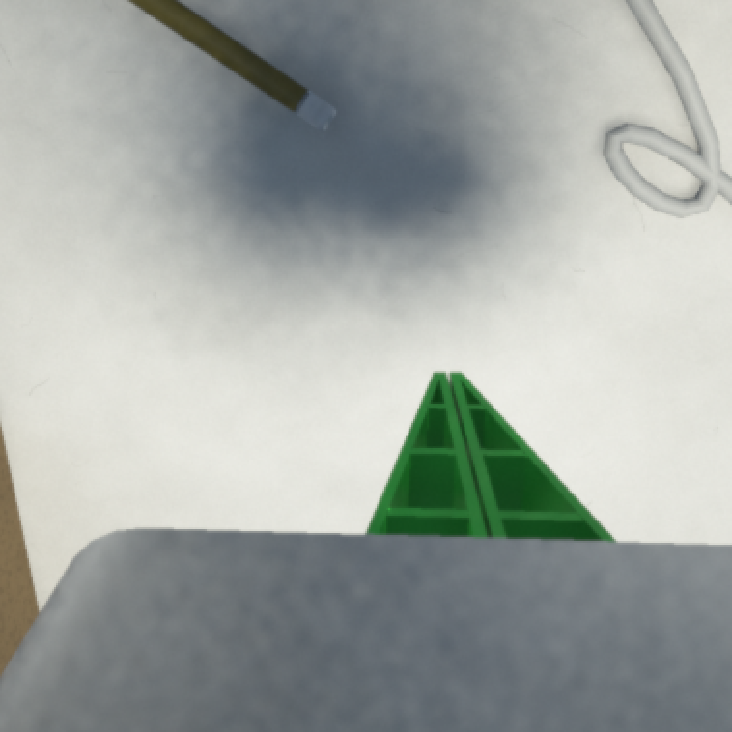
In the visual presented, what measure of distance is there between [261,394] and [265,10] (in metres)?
0.113

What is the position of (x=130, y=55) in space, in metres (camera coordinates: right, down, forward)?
(-0.064, -0.084, 0.178)

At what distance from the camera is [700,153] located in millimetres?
187

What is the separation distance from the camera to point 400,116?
7.28 inches

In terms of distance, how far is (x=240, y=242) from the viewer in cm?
20.0

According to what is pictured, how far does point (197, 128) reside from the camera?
186mm

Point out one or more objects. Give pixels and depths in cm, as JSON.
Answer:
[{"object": "pen", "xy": [178, 18], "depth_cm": 16.7}]

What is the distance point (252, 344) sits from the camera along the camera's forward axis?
21.4 centimetres

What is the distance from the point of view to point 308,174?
19.2cm

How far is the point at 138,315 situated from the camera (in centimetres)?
20.9

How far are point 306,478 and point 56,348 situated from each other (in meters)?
0.090

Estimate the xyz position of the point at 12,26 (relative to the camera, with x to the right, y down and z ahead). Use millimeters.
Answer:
(-94, -90, 174)

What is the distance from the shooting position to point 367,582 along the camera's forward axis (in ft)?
0.191
